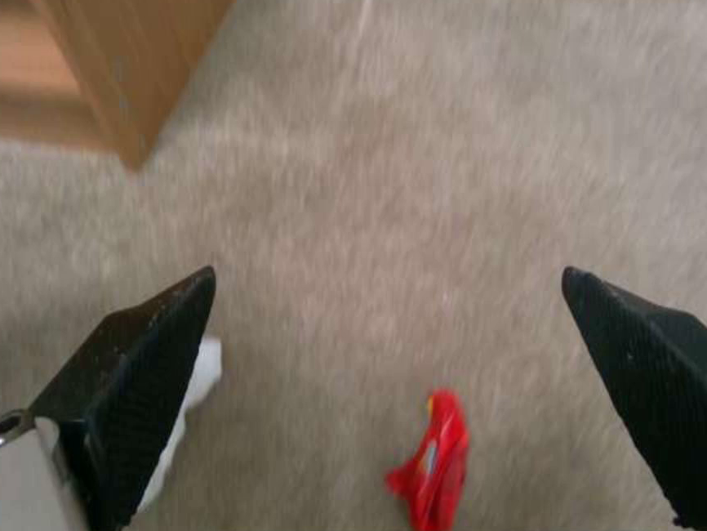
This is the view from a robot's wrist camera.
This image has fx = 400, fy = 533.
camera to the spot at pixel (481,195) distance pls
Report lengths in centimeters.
34.1 cm.
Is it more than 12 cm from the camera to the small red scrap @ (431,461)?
Yes.
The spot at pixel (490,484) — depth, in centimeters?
23.9 cm.
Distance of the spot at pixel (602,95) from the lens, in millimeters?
383 mm.
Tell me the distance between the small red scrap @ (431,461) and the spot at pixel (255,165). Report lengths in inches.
10.2 in.
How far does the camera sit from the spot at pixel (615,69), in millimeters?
398 mm.
